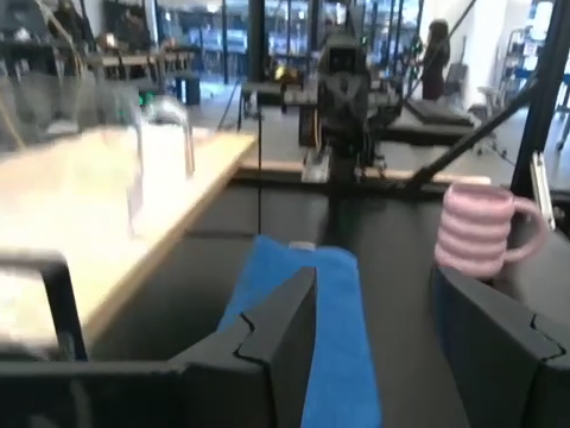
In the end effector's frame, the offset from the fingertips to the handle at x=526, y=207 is 222 mm right, 97 mm down and 363 mm forward.
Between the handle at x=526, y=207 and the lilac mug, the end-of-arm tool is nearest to the lilac mug.
